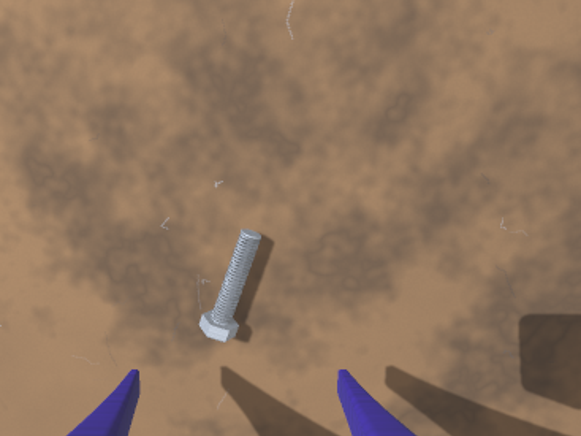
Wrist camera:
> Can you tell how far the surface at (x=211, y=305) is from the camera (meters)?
~0.189 m.
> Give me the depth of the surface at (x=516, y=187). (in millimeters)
~186 mm.
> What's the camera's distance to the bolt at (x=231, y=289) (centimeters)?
~17.8 cm.
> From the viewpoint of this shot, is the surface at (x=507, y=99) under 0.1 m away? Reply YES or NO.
NO.
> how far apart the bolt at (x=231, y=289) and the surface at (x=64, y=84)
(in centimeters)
~9.3 cm.
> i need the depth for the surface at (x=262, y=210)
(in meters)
~0.180 m.
